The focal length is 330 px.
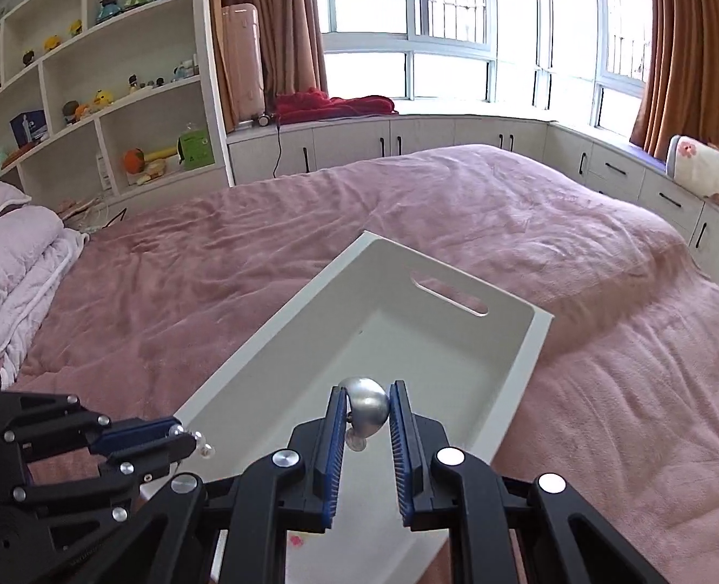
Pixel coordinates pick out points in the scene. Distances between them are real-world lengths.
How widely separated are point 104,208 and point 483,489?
117.4 centimetres

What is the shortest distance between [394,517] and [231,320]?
312mm

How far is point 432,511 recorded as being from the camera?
0.06 metres

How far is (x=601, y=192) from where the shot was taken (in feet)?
4.50

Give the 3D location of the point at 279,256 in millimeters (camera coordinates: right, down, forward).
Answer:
(-137, -61, 555)

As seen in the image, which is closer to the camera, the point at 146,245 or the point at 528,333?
the point at 528,333

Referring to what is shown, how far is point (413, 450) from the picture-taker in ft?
0.25

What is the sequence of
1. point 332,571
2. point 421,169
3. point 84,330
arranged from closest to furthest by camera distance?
point 332,571 < point 84,330 < point 421,169

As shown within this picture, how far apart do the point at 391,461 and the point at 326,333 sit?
0.13m

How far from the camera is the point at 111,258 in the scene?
65.2cm

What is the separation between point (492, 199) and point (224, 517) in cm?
74.1

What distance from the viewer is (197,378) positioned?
0.32 metres

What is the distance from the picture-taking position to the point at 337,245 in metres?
0.57

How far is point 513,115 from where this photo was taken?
155.0cm

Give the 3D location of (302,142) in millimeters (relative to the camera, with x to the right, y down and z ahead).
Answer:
(-242, -629, 1287)

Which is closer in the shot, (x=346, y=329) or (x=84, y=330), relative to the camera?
(x=346, y=329)

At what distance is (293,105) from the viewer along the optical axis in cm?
134.3

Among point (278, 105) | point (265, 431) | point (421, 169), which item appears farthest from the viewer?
point (278, 105)

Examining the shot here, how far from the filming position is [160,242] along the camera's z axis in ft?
2.22

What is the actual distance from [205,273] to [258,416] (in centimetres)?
36.6

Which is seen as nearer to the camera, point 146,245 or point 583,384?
point 583,384

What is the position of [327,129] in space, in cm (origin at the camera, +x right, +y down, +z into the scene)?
(-13.7, -69.2, 128.9)

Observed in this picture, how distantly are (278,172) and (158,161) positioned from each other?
0.54 meters
